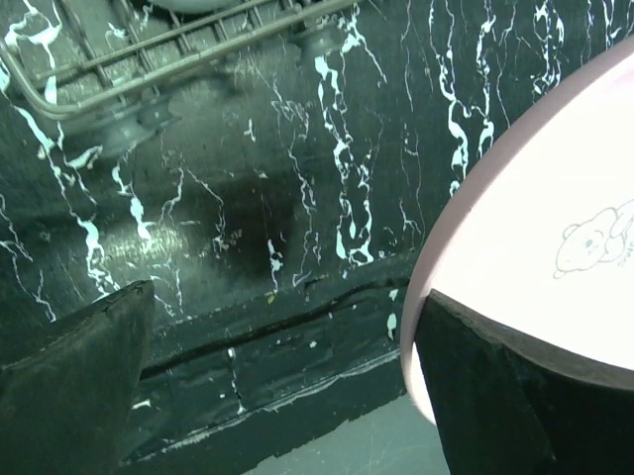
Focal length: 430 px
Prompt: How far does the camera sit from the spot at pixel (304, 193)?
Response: 35.3 centimetres

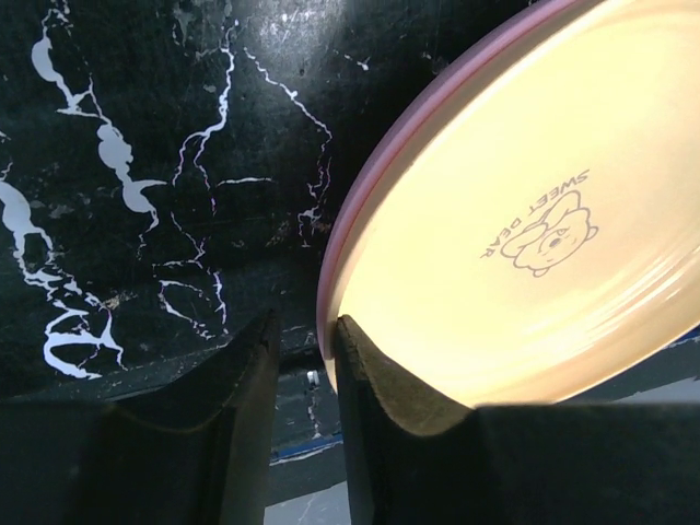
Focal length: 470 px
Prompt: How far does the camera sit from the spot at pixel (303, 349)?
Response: 20.9 centimetres

